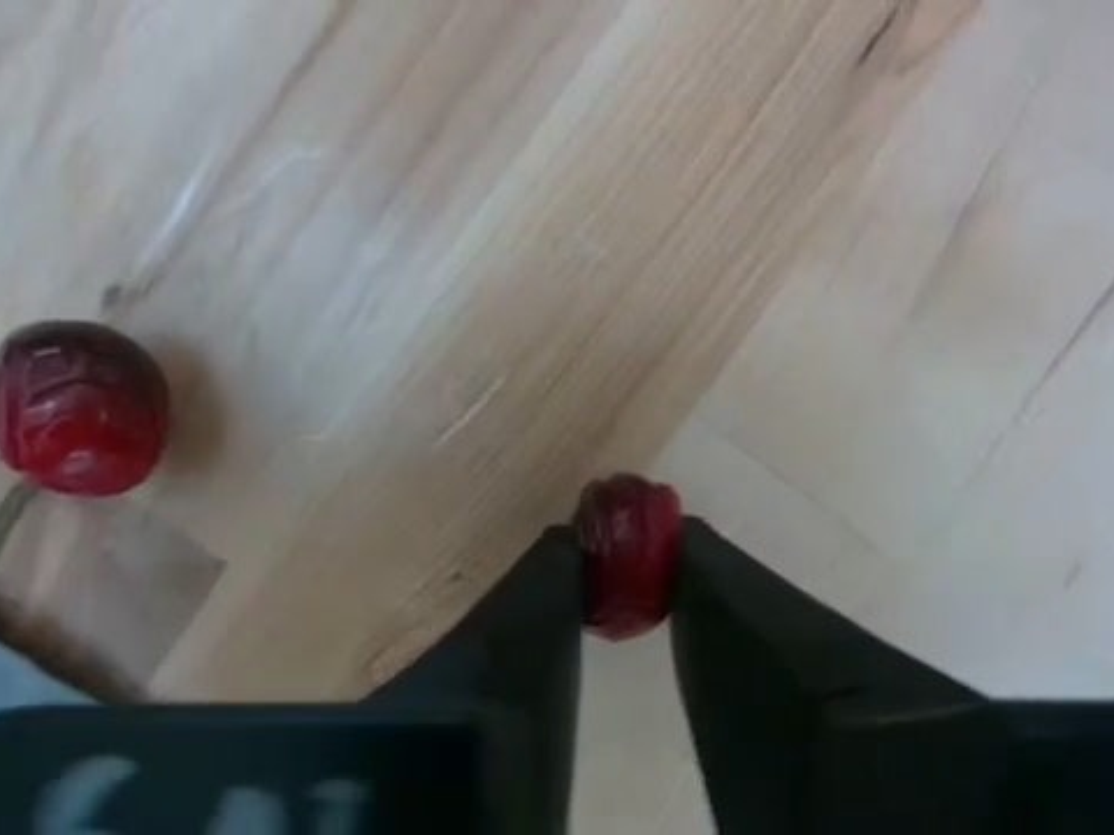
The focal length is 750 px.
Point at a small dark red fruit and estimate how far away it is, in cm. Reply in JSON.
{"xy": [75, 395], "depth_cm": 9.4}
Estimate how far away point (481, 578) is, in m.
0.116
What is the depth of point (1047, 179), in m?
0.118
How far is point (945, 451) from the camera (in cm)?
12.0
